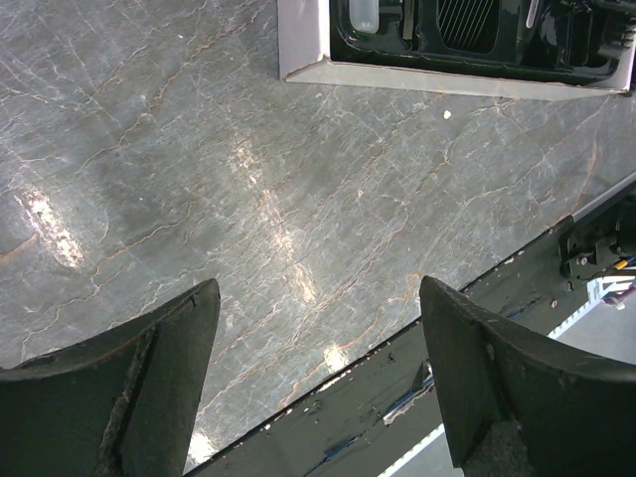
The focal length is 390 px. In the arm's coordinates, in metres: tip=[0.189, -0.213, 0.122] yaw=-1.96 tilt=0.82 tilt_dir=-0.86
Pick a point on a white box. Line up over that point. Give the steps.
White box: at (303, 19)
Where the gripper would land: (243, 242)
Error right in the image ~ 0.023 m
Error up in the image ~ 0.122 m
Image right, in the arm's axes = (cos(yaw), sin(yaw)) = (cos(-1.96), sin(-1.96)) = (-0.379, -0.925)
Image up, in the arm's axes = (-sin(yaw), cos(yaw)) = (0.925, -0.379)
Move = error right * image right + error up * image up = 0.023 * (-0.379, -0.925) + 0.122 * (0.925, -0.379) = (0.104, -0.068) m
Goal = tip + move = (0.189, -0.213) + (0.104, -0.068) = (0.293, -0.281) m
Length of the move = sqrt(0.104**2 + (-0.068)**2) = 0.124 m
Lined up already (within 0.02 m)? 0.124 >= 0.02, so no
